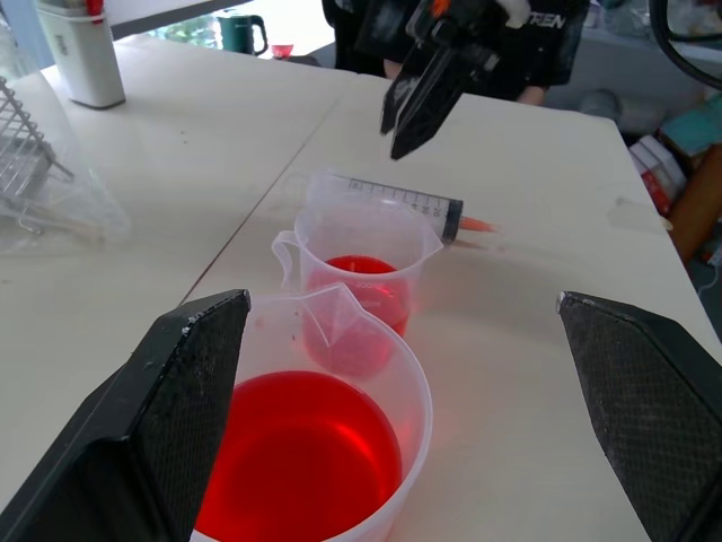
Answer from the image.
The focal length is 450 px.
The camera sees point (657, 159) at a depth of 134cm.
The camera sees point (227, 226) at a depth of 37cm.
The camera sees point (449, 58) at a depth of 27cm.
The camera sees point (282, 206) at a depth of 41cm.
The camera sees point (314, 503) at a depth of 20cm.
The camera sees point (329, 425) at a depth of 22cm.
